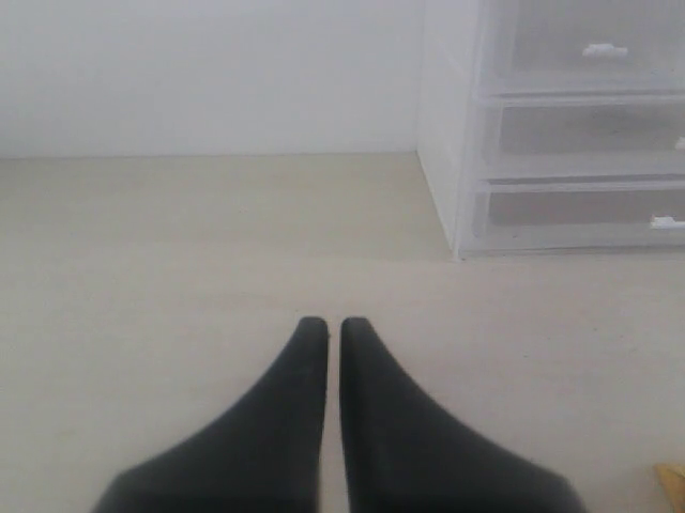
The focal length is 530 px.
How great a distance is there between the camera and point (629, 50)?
1.302 ft

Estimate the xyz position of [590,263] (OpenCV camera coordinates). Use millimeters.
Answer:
(220, 27, 468)

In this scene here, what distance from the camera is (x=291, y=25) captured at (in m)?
0.606

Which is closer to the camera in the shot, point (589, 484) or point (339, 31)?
point (589, 484)

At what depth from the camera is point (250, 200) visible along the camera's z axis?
587 millimetres

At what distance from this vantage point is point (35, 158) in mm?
700

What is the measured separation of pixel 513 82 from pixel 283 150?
1.141 ft

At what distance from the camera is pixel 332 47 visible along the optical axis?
24.37 inches

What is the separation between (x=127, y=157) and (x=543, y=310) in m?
0.546

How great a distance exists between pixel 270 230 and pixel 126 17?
0.305 meters

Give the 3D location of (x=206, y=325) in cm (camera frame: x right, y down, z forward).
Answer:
(-10.5, 7.2, 41.1)

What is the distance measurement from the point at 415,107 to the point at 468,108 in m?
0.244

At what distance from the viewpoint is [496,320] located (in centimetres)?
40.8

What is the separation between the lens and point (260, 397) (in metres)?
0.081

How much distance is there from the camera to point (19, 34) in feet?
2.016

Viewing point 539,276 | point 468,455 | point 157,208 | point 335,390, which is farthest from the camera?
point 157,208

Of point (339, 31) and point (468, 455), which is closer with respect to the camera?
point (468, 455)

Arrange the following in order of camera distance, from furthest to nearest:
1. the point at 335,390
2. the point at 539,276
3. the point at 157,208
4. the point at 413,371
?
the point at 157,208 > the point at 539,276 > the point at 413,371 > the point at 335,390

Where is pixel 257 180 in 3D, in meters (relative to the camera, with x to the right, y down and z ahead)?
(-0.100, -0.063, 0.632)

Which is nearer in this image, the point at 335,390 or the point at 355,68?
the point at 335,390

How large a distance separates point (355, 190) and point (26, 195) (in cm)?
37.9

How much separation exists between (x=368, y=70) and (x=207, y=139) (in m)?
0.224

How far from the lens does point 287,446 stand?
0.065 metres
